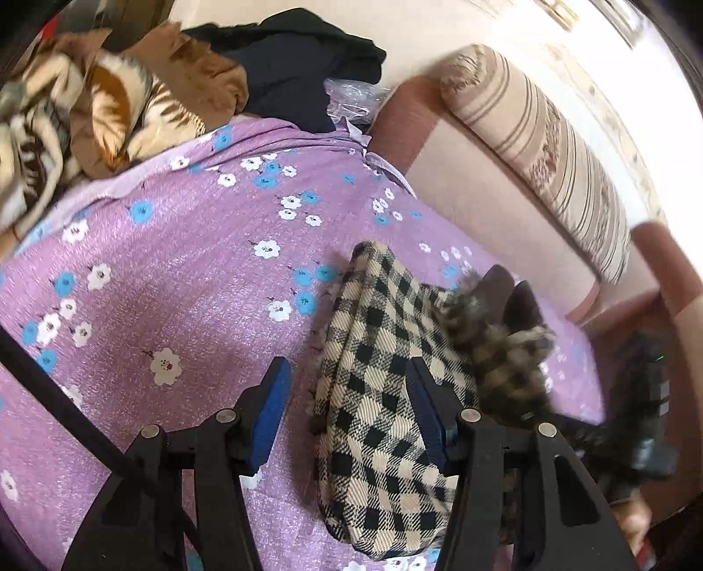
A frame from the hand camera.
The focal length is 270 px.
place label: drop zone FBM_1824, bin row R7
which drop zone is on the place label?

The drop zone on the label is FBM_1824.

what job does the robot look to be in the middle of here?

Folding or handling checkered cloth

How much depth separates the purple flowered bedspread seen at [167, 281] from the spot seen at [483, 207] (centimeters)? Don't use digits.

thirty-one centimetres

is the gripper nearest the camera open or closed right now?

Open

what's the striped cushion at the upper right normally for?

It's normally used for leaning on or resting against.

